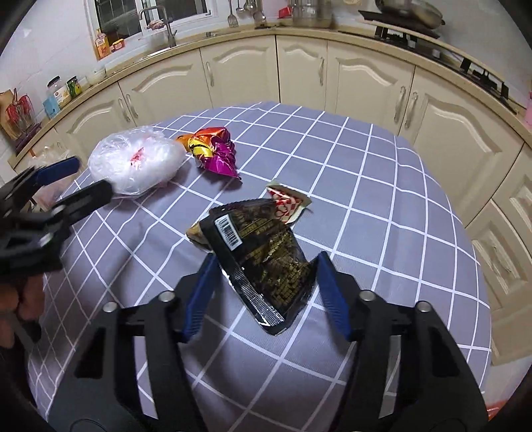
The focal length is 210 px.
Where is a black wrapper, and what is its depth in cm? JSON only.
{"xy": [262, 262], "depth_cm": 10.5}
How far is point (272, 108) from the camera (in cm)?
26.0
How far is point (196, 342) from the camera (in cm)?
9.7
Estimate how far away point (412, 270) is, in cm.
10.8
